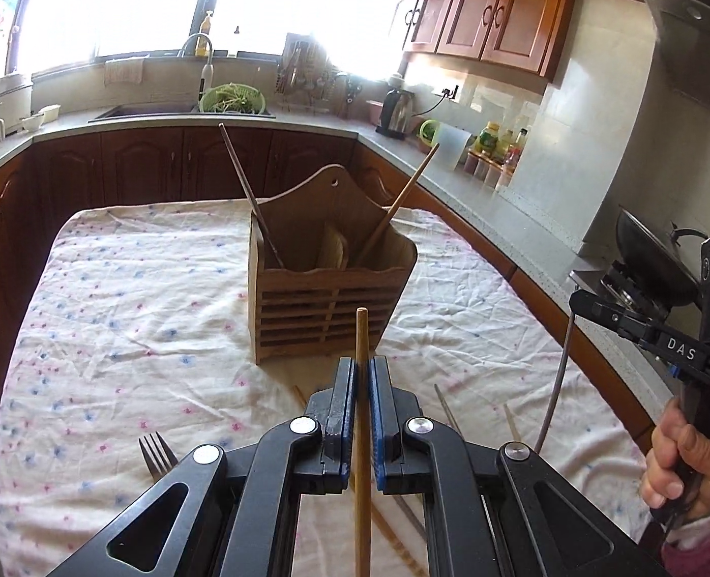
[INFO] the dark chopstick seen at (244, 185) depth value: 0.241 metres
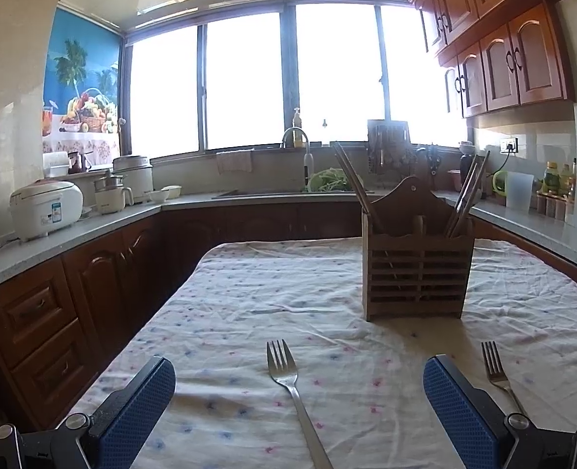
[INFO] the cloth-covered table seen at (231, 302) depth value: 0.452 metres
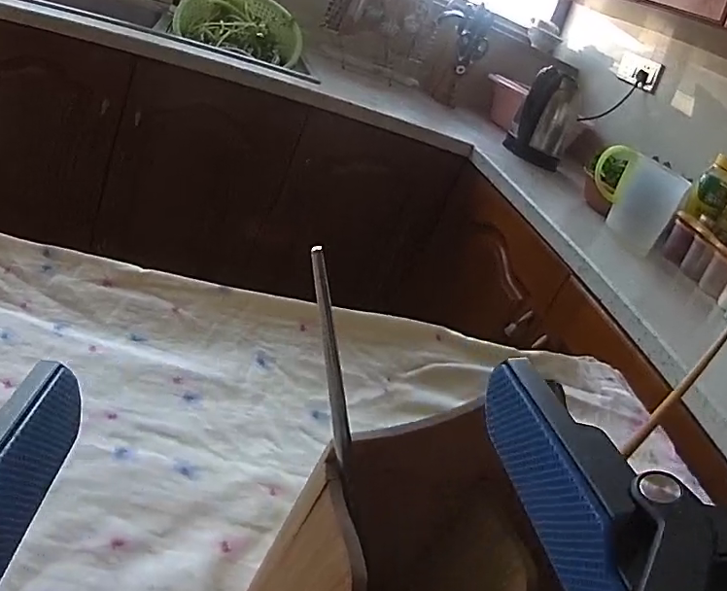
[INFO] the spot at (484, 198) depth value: 1.178 metres
